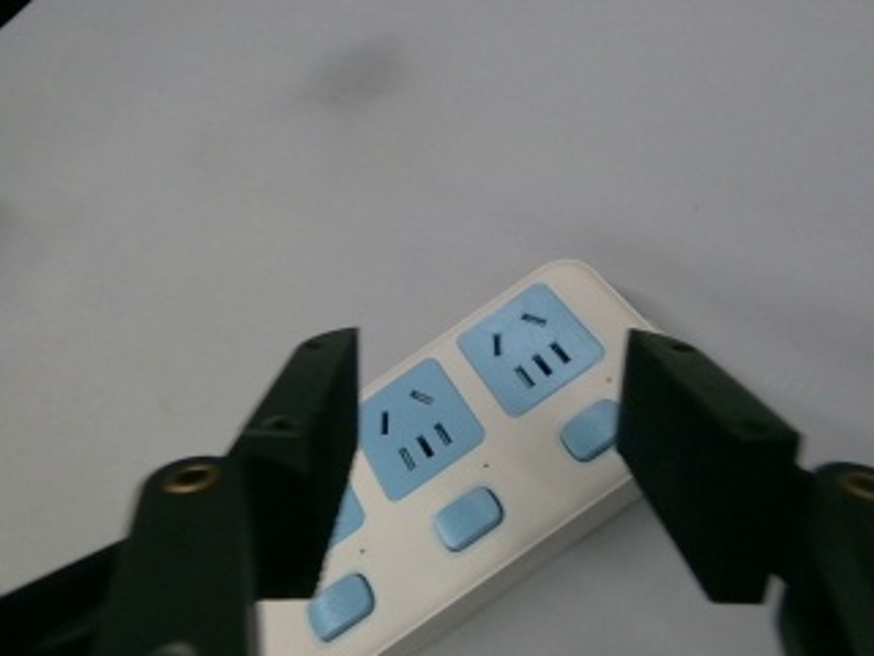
[INFO] object width the blue button at column 468, row 517: 1 cm
